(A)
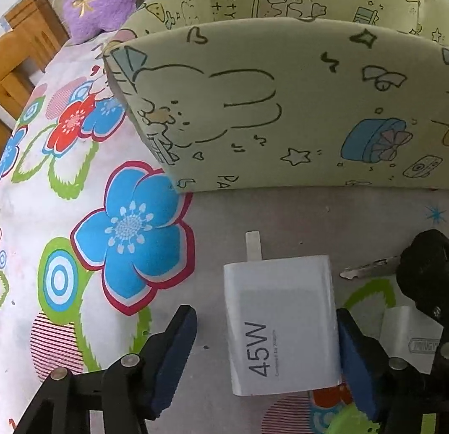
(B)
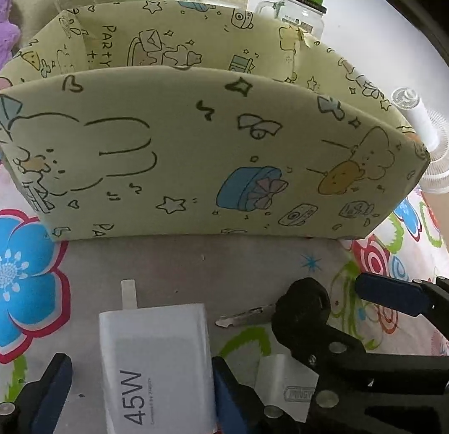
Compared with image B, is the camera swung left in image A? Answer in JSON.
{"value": "yes"}
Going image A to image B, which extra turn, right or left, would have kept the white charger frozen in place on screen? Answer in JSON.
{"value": "left"}
